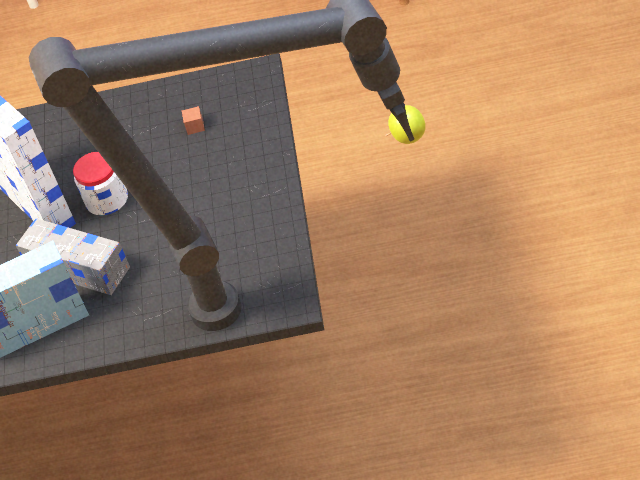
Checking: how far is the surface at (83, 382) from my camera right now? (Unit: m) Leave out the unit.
3.41

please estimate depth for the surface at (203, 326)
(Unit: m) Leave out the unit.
2.58

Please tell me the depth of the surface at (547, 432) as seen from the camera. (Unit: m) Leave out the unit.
3.11

